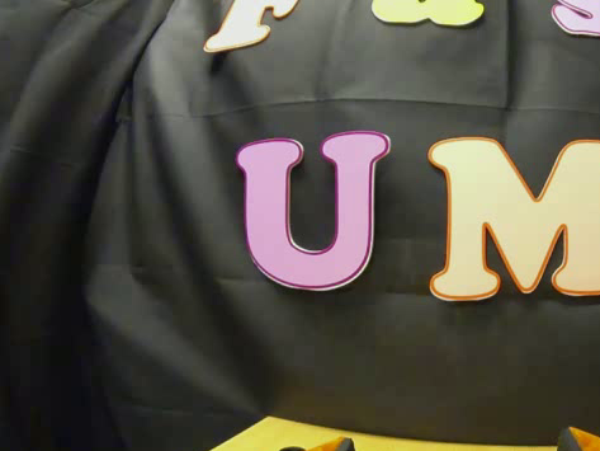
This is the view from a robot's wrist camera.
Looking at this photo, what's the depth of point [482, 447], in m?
0.564 m
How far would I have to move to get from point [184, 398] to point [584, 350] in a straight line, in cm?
77.4 cm
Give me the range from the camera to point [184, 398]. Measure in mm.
751 mm
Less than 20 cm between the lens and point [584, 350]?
No
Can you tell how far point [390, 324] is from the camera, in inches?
26.1 in
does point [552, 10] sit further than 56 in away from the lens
No
